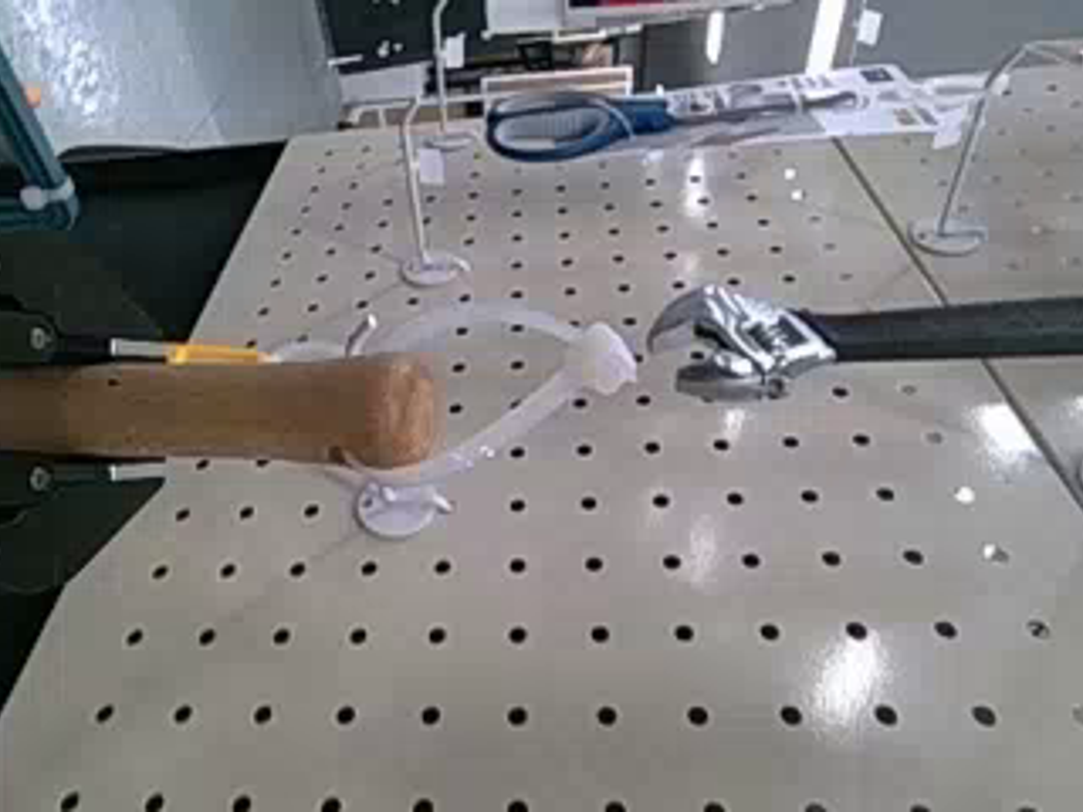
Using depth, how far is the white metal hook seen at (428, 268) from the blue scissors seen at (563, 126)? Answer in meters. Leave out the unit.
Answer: 0.117
